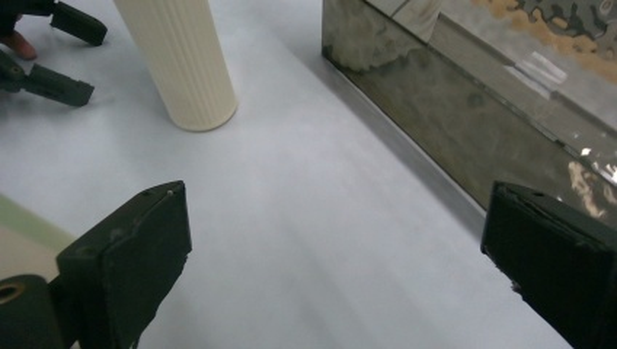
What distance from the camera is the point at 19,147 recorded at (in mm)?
246

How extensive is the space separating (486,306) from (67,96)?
1.095ft

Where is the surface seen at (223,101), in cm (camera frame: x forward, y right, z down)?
(24.3, -6.5, -5.6)

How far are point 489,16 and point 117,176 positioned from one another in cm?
35.4

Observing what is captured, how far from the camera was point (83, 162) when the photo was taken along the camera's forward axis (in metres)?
0.238

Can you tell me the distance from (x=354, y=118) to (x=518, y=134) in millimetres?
123

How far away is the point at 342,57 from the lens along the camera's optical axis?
27.1 cm

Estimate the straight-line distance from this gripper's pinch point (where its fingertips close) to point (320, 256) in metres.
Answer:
0.099

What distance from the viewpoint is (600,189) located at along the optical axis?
141 millimetres

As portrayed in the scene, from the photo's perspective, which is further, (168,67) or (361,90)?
(361,90)

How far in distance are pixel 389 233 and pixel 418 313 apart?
0.164ft

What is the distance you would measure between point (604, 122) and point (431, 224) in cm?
18.1

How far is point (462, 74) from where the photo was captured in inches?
6.94

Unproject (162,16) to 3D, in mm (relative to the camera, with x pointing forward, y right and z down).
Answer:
(171, -79, -86)

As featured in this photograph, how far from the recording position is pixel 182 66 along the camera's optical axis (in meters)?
0.202

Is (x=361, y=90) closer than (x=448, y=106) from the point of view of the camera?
No

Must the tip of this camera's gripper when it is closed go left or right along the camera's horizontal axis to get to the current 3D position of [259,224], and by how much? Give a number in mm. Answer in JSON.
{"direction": "left", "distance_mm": 41}

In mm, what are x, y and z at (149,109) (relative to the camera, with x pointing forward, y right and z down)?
(266, -134, -54)

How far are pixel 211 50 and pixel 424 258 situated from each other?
0.634 ft

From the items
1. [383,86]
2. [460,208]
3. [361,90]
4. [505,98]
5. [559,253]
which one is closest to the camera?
[559,253]

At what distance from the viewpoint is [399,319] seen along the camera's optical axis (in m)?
0.181

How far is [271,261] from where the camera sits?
19.9cm

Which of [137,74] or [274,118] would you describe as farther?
[137,74]

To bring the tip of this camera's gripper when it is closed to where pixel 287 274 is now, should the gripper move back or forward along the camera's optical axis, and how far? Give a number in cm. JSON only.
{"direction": "forward", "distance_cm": 8.2}

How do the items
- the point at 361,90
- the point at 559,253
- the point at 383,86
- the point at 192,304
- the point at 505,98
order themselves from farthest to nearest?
the point at 361,90
the point at 383,86
the point at 192,304
the point at 505,98
the point at 559,253

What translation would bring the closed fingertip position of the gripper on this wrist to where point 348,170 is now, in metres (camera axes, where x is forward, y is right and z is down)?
(0.121, 0.021, -0.009)

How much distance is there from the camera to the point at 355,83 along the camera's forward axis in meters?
0.273
